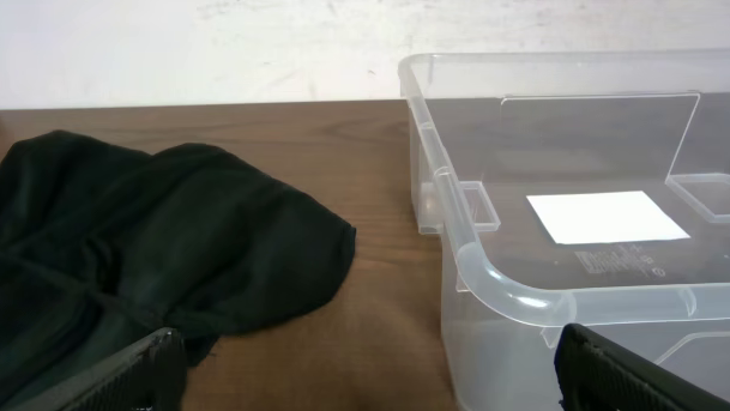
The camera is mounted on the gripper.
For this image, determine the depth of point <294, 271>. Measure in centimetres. Approximately 29 cm
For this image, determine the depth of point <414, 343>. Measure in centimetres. Approximately 27 cm
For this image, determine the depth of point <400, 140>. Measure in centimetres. Approximately 50 cm
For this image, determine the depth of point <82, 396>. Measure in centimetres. Approximately 6 cm
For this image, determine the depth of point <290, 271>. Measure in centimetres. Approximately 28 cm
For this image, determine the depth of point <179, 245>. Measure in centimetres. Approximately 27 cm
